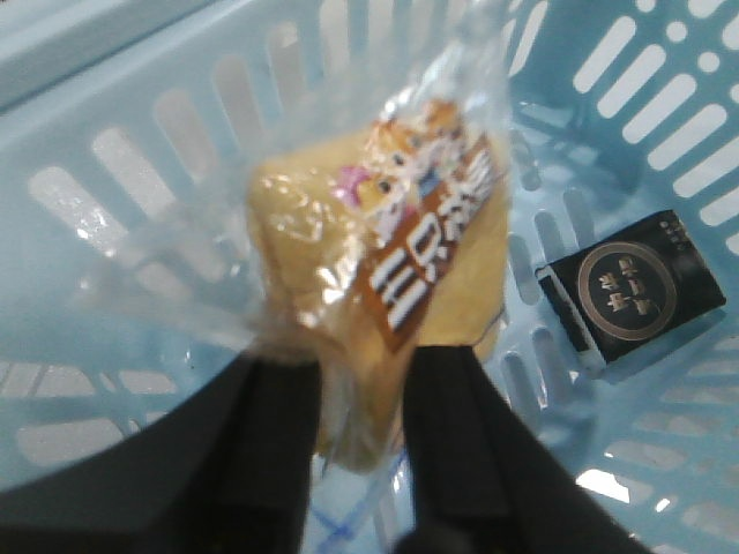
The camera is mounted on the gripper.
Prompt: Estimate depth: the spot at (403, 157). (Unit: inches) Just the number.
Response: 4.7

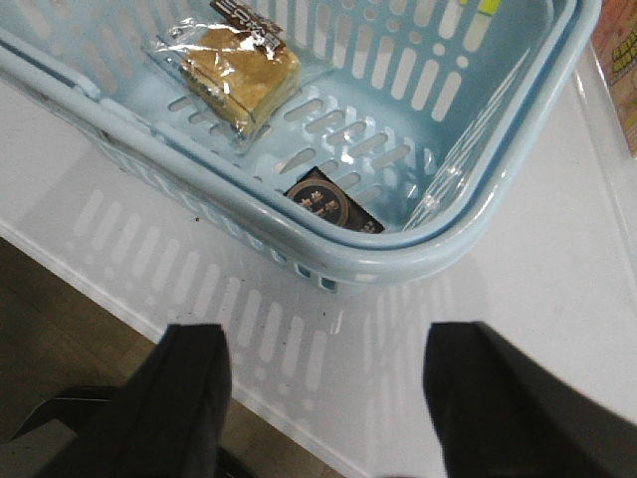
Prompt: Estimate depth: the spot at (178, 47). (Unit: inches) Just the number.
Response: 15.4

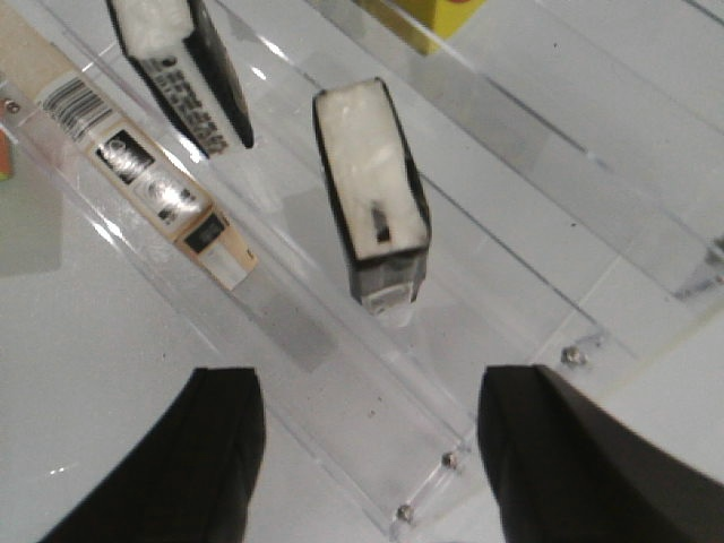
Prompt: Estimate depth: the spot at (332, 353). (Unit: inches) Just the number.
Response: 11.4

